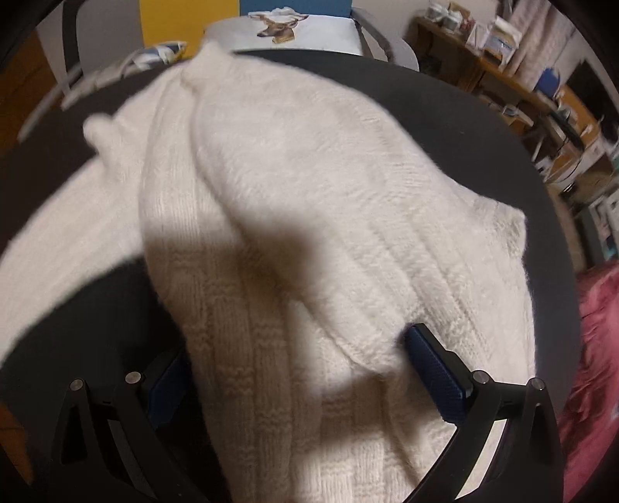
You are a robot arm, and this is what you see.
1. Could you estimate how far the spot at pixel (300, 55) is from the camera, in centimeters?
22.1
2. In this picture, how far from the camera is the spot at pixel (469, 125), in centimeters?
20.7
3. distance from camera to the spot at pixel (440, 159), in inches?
6.6
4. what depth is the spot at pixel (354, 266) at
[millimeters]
112
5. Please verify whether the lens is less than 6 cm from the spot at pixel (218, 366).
No
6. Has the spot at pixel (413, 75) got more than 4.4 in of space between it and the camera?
Yes
